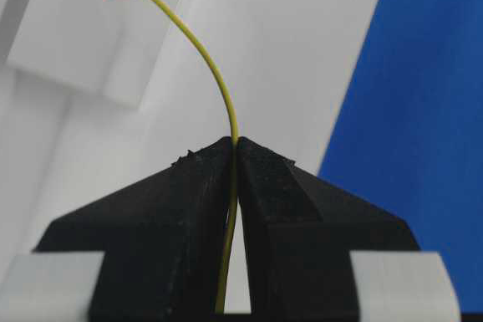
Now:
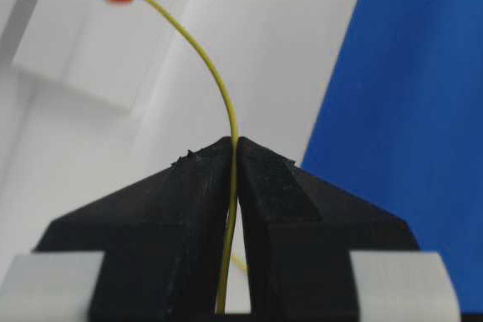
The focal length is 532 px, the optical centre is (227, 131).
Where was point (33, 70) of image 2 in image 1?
[28, 70]
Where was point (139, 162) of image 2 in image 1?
[144, 164]
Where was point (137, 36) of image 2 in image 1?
[139, 31]
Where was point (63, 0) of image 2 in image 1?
out of view
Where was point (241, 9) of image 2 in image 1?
out of view
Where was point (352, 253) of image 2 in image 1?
on the gripper
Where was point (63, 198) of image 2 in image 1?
[64, 202]
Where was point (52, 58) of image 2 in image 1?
[48, 56]
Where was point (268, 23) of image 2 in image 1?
[280, 14]
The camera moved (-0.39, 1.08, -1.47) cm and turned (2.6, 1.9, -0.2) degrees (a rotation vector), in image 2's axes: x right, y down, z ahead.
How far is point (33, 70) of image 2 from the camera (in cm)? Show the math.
In image 1: (28, 70)
Lens distortion: small
With the camera's turn undone = (28, 70) rotated by (-2.6, -1.9, 0.2) degrees = (9, 93)
Disparity in x = 9 - 33 = -24 px
Pixels from centre = 9 - 227 = -218 px
Depth = (focal length * move right - pixels from centre * move ahead) / disparity = (532 * (-0.39) - (-218) * (-1.47)) / (-24) = (-207.48 - 320.46) / (-24) = -527.94 / (-24) = 22.0 cm
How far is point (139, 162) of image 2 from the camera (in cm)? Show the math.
In image 1: (144, 164)
Lens distortion: small
With the camera's turn undone = (144, 164) rotated by (-2.6, -1.9, 0.2) degrees = (125, 188)
Disparity in y = 188 - 162 = 26 px
Pixels from centre = 188 - 131 = 57 px
Depth = (focal length * move down - pixels from centre * move ahead) / disparity = (532 * 1.08 - 57 * (-1.47)) / 26 = (574.56 - (-83.79)) / 26 = 658.35 / 26 = 25.3 cm
